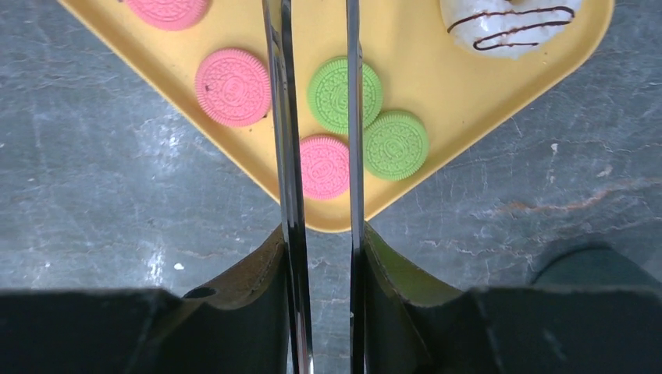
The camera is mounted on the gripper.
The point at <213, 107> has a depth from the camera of 19.7 cm.
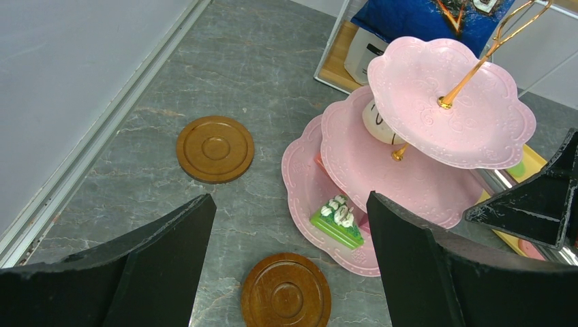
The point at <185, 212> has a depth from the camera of 11.1 cm.
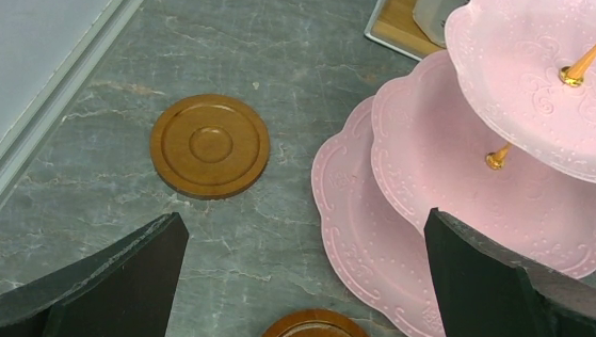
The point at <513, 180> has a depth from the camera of 34.6 cm.
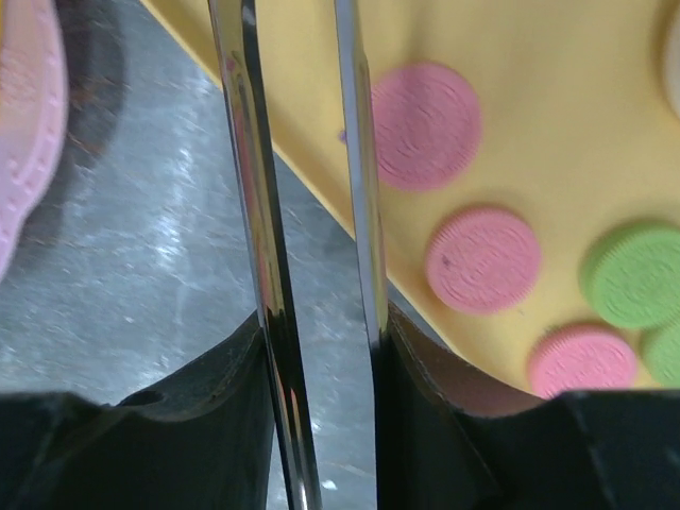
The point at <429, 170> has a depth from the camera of 16.8 cm.
